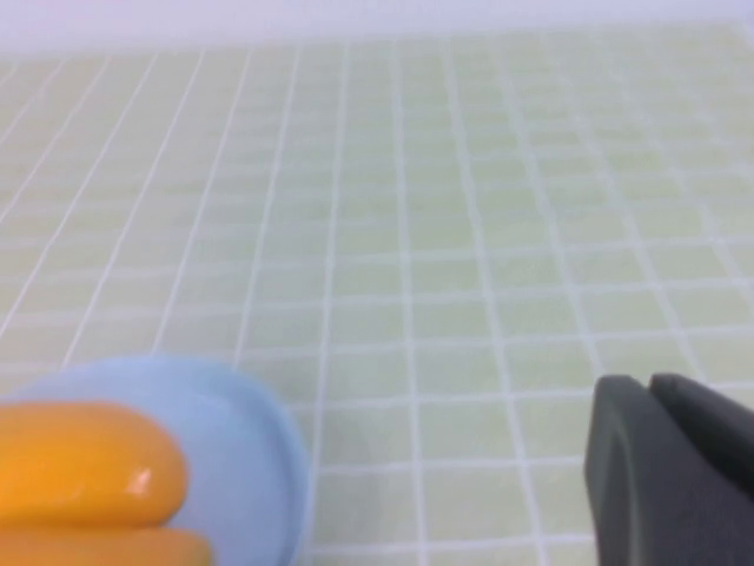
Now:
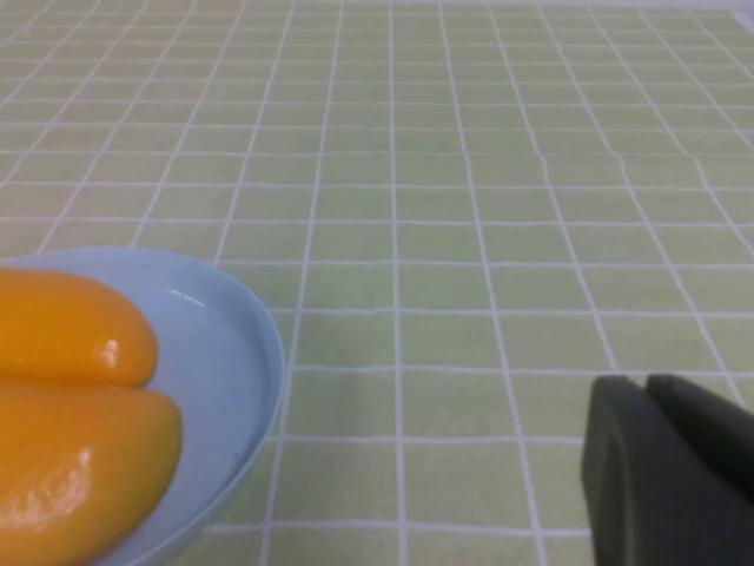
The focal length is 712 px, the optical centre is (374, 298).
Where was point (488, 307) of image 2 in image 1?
[502, 389]
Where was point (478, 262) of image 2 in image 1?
[491, 339]
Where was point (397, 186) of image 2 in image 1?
[408, 256]
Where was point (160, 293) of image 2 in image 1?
[187, 396]
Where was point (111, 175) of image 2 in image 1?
[133, 262]
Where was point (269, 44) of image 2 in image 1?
[276, 98]
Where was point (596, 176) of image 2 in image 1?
[604, 232]
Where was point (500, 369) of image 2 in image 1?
[516, 460]
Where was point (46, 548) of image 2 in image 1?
out of view
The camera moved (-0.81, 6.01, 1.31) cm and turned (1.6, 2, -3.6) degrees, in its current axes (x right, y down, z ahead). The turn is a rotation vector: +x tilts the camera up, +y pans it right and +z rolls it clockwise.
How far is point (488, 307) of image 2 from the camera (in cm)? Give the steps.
Match in image 1: (502, 389)
Lens distortion: small
Corrected for the turn = (502, 389) rotated by (-1.6, -2, 3.6) degrees = (470, 416)
Disparity in y = 416 - 307 = 109 px
Pixels from centre = 416 - 298 = 118 px
Depth = (focal length * move down - pixels from centre * move ahead) / disparity = (712 * 6.01 - 118 * 1.31) / 109 = (4279.12 - 154.58) / 109 = 4124.54 / 109 = 37.8 cm
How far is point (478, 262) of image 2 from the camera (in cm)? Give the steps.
Match in image 1: (491, 339)
Lens distortion: small
Corrected for the turn = (491, 339) rotated by (-1.6, -2, 3.6) degrees = (462, 365)
Disparity in y = 365 - 262 = 103 px
Pixels from centre = 365 - 298 = 67 px
Depth = (focal length * move down - pixels from centre * move ahead) / disparity = (712 * 6.01 - 67 * 1.31) / 103 = (4279.12 - 87.77) / 103 = 4191.35 / 103 = 40.7 cm
